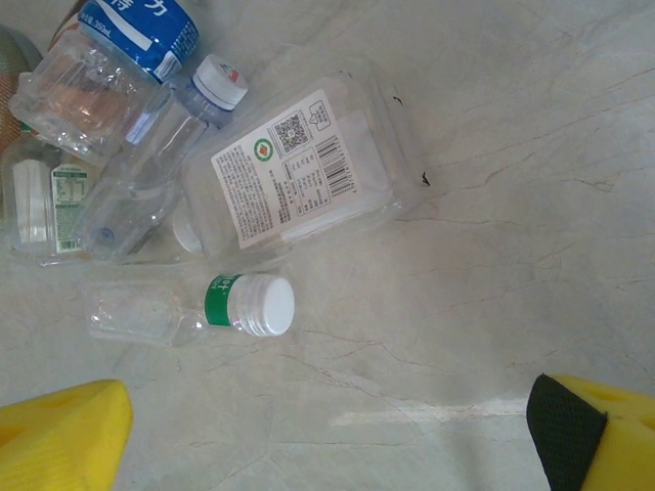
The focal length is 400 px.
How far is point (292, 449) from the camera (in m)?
0.30
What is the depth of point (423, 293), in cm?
24.5
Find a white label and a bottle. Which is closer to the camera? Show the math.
White label: pixel (288, 173), depth: about 22.1 cm
Bottle: pixel (83, 97), depth: about 25.9 cm
Comparison: 22.1 < 25.9
Closer: white label
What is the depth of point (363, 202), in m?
0.20
